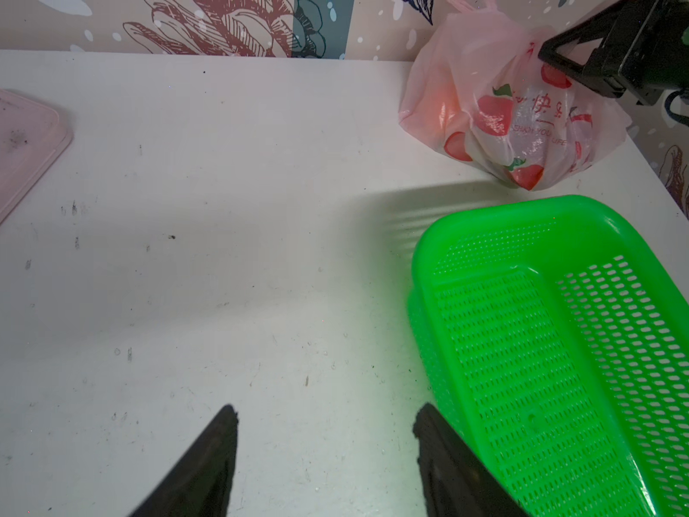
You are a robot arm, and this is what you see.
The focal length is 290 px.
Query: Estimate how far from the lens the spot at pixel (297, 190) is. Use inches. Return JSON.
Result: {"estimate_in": 13.8}
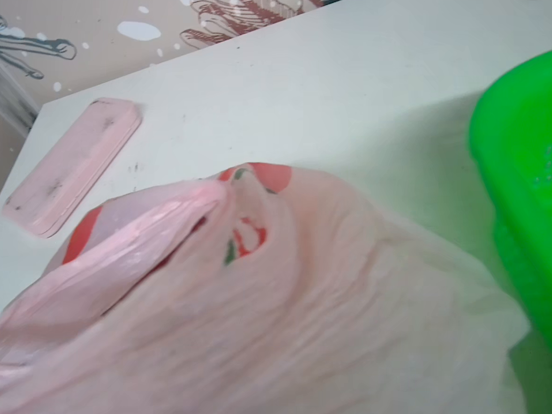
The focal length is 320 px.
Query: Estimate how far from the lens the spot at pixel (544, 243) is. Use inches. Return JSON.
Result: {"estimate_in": 5.8}
